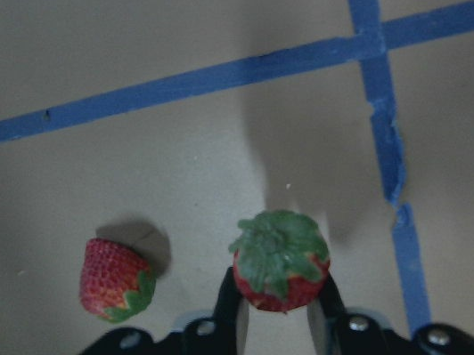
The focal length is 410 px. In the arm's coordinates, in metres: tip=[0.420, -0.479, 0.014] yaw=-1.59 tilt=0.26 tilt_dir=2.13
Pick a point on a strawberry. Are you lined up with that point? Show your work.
Strawberry: pixel (280, 262)
Going straight down, the gripper lands at: (281, 265)
Gap right in the image ≈ 0.006 m
Gap up in the image ≈ 0.025 m
Image right, in the arm's axes = (cos(yaw), sin(yaw)) = (cos(-1.59), sin(-1.59)) = (-0.019, -1.000)
Image up, in the arm's axes = (-sin(yaw), cos(yaw)) = (1.000, -0.019)
Move = gap right × image right + gap up × image up = 0.006 × (-0.019, -1.000) + 0.025 × (1.000, -0.019) = (0.025, -0.006) m
Target = tip + move = (0.420, -0.479) + (0.025, -0.006) = (0.445, -0.485) m
Distance to move = √(0.025² + (-0.006)²) = 0.026 m
Lined up (within 0.02 m)? 0.026 ≥ 0.02, so no
